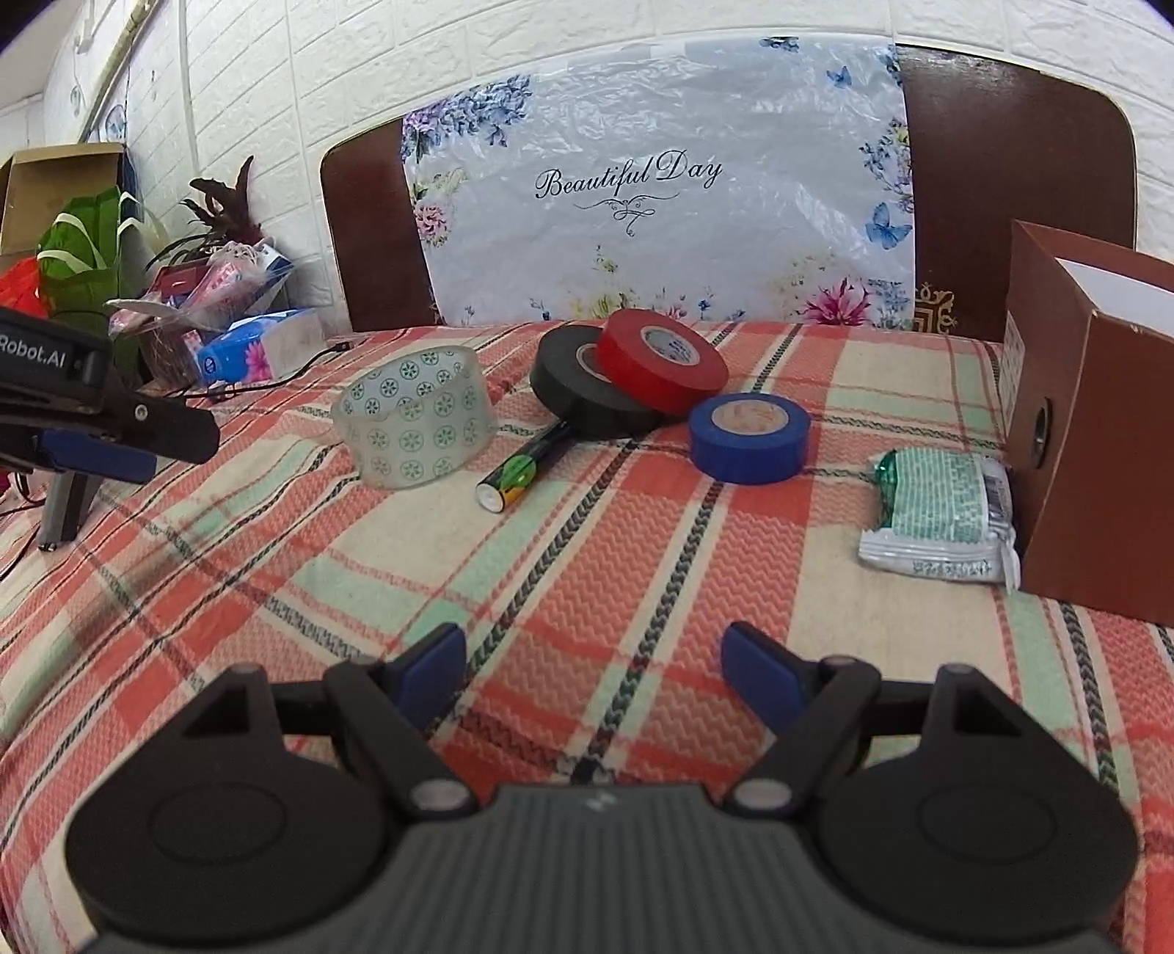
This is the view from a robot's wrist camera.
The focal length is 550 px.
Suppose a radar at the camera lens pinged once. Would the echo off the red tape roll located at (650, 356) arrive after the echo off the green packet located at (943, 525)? yes
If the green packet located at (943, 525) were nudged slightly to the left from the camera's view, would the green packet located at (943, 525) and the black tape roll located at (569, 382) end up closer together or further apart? closer together
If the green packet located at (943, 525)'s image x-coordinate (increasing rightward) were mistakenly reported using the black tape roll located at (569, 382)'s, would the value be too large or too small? too small
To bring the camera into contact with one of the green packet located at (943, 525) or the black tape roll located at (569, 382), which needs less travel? the green packet
